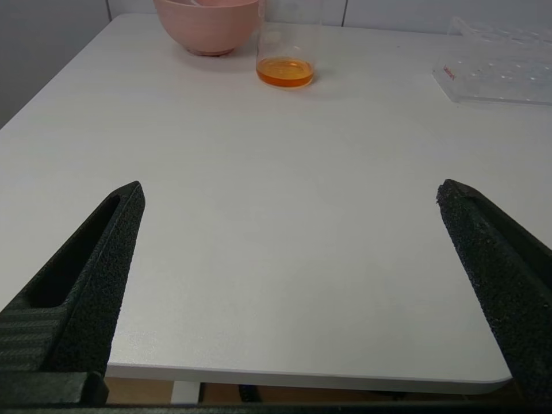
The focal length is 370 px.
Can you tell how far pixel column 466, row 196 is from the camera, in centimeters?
Pixel column 466, row 196 lies at roughly 10.9 centimeters from the camera.
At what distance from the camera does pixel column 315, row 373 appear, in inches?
Pixel column 315, row 373 has a depth from the camera of 8.3 inches.
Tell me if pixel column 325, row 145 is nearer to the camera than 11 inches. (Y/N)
N
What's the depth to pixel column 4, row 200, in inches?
Pixel column 4, row 200 appears at a camera distance of 11.5 inches.
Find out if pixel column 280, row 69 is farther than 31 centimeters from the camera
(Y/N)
Y
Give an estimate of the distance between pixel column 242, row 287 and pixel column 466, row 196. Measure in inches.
The real-world distance between pixel column 242, row 287 and pixel column 466, row 196 is approximately 6.7 inches.
